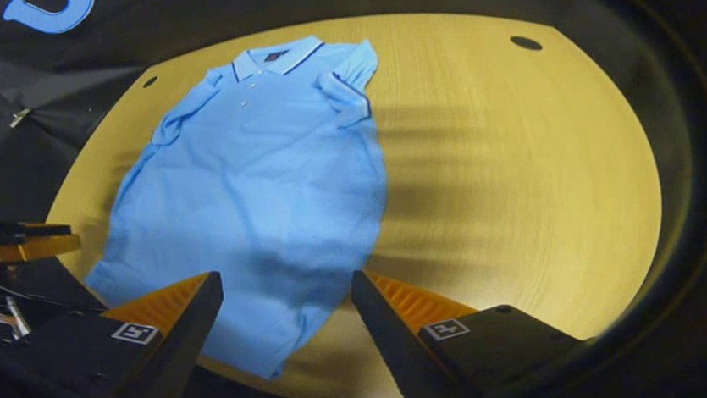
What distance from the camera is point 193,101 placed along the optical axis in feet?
1.16

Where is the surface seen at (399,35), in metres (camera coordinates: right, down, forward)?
(0.112, -0.326, 0.364)

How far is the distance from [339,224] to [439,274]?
11.1cm

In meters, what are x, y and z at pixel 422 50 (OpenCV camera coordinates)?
(0.138, -0.266, 0.338)

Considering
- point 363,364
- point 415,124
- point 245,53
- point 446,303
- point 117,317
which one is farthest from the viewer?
point 245,53

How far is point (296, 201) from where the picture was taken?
0.841 feet

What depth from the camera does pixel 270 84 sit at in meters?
0.34

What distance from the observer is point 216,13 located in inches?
14.02

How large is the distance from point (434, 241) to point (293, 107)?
25.1 cm

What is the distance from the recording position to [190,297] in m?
0.10

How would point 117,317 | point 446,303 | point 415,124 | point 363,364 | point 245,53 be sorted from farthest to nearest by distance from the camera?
point 245,53
point 415,124
point 363,364
point 446,303
point 117,317

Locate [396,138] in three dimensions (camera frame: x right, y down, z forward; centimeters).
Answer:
(5.1, -7.3, 27.4)

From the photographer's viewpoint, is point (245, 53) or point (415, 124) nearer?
point (415, 124)

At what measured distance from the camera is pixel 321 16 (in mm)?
415

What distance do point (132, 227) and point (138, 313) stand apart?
30.3cm

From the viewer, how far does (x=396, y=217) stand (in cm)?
23.8

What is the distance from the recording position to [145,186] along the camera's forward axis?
0.29 m

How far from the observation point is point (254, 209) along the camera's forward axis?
258 millimetres

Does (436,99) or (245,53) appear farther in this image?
(245,53)

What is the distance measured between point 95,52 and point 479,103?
0.95 m

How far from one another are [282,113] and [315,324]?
0.29 meters

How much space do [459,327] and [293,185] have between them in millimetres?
227
